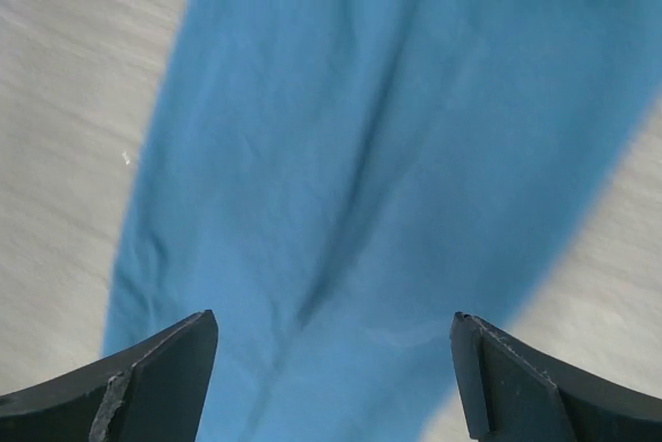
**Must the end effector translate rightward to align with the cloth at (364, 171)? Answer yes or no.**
yes

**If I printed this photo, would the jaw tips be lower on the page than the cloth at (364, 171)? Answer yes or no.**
yes

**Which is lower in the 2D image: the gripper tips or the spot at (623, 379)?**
the spot at (623, 379)

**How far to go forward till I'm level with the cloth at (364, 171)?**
approx. 0.112 meters

